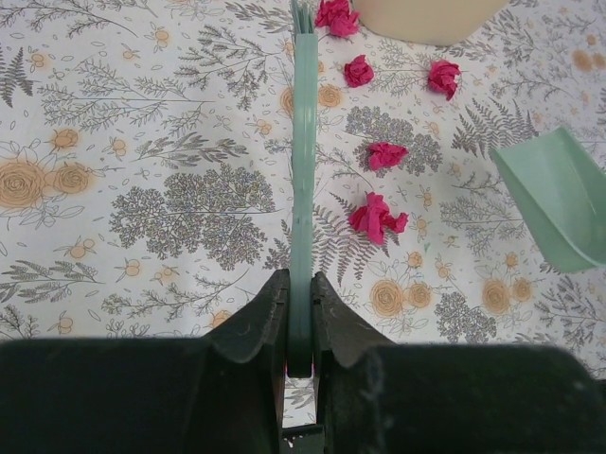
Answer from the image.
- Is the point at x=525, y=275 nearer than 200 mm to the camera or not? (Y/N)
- N
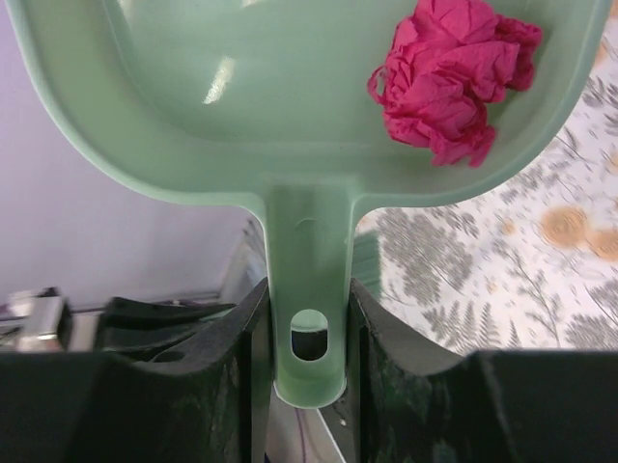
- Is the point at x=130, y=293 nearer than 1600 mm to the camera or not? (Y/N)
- Y
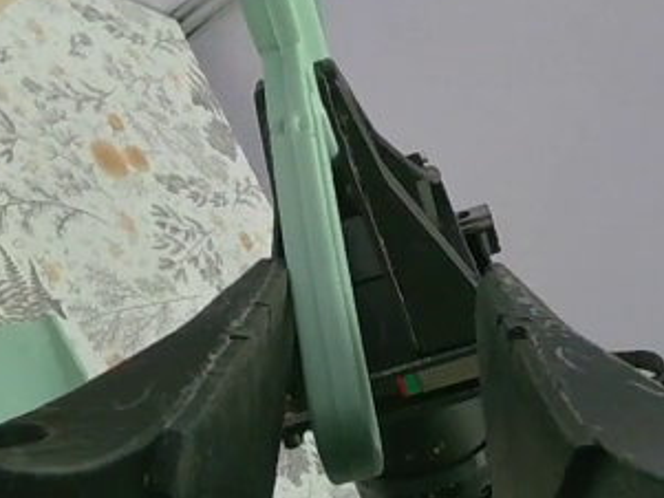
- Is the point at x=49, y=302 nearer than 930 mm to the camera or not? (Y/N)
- Y
